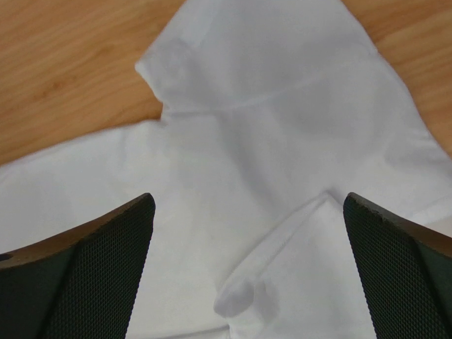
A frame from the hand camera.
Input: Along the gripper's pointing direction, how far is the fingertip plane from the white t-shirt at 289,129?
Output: ~10.8 centimeters
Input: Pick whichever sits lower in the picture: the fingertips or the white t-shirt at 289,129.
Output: the fingertips
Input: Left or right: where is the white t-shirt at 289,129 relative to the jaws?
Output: right
